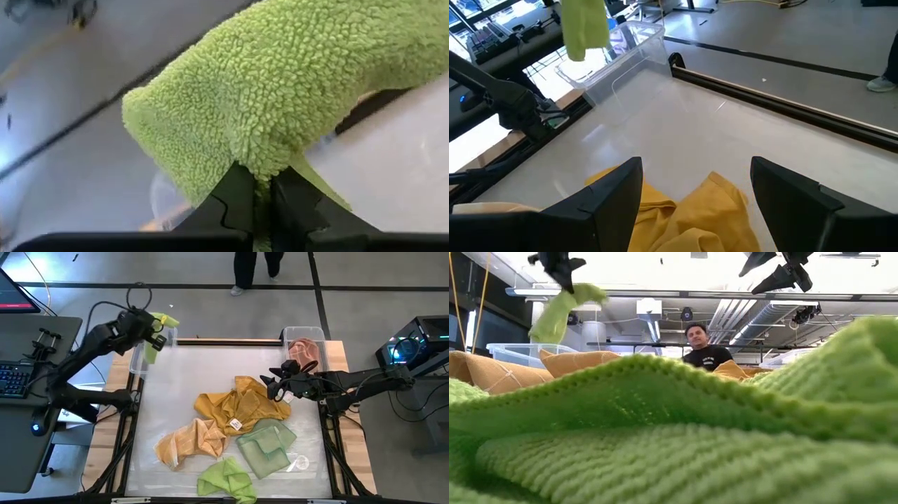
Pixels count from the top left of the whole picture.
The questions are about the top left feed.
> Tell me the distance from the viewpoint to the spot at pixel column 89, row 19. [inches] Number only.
98.6
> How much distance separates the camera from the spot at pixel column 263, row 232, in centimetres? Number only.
9.2
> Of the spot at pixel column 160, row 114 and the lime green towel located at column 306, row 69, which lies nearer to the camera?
lime green towel located at column 306, row 69
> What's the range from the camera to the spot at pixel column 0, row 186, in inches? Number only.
81.0
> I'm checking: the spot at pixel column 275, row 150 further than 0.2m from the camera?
No
